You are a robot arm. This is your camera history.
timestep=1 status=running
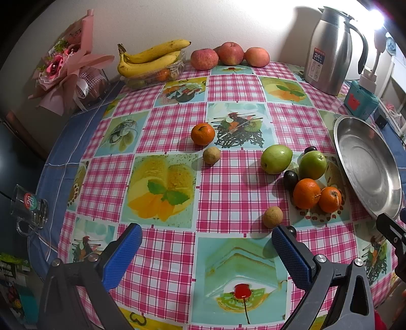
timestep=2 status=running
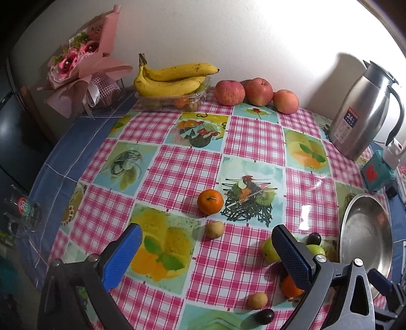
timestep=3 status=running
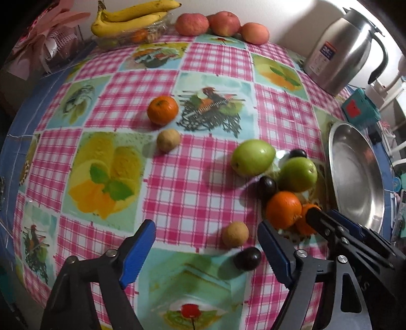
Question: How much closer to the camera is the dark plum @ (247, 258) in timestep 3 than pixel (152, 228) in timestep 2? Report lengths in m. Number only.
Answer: 0.092

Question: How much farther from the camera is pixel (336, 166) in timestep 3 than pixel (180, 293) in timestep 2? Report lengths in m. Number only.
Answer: 0.025

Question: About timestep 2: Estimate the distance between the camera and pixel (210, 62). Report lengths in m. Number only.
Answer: 0.349

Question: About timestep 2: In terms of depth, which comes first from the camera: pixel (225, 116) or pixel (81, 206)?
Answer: pixel (81, 206)

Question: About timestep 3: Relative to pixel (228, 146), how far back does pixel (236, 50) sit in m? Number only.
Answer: 0.062

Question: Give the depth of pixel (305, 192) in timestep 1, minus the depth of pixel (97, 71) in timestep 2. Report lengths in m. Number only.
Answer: -0.077

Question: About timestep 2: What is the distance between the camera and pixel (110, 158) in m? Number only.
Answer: 0.294

